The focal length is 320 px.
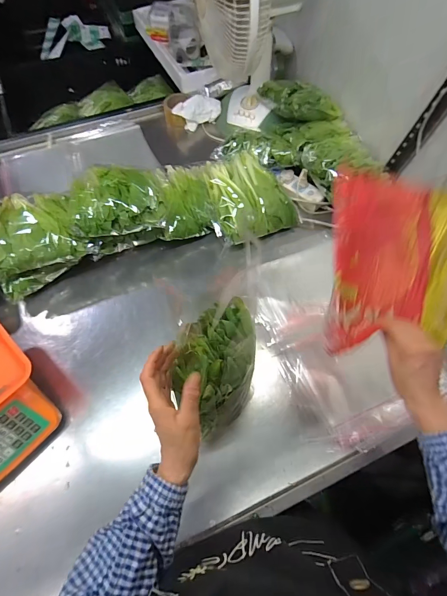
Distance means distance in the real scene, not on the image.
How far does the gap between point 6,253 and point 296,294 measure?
56.9cm

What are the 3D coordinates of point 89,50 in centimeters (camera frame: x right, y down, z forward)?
(-58.0, -106.8, 136.8)

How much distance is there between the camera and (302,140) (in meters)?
0.793

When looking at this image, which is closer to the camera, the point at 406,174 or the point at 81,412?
the point at 81,412

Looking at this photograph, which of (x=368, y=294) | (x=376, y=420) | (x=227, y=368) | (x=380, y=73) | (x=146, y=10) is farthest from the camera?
(x=146, y=10)

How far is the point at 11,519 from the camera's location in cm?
49.9

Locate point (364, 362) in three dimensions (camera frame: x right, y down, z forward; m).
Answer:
(0.259, 0.118, 0.580)

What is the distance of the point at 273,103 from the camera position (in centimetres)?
84.1

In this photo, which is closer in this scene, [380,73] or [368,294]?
[368,294]

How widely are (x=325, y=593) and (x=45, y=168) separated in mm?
1064

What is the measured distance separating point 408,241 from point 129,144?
0.765 m

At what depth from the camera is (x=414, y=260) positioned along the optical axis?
48.0 centimetres

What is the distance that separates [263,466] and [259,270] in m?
0.381

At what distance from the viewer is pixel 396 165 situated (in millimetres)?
739

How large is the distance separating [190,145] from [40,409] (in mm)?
801

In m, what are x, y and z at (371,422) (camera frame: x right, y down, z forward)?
(0.258, 0.217, 0.552)

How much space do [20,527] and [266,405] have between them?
433 millimetres

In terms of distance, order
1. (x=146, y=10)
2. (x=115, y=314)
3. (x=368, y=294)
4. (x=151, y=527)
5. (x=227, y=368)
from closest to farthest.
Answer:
1. (x=151, y=527)
2. (x=227, y=368)
3. (x=368, y=294)
4. (x=115, y=314)
5. (x=146, y=10)

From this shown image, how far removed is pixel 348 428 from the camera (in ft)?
1.790

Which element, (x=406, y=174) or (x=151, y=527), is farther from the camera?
(x=406, y=174)

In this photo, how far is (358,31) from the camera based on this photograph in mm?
750

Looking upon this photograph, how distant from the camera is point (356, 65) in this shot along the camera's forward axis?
2.598 feet

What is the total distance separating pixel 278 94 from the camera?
82.1 centimetres
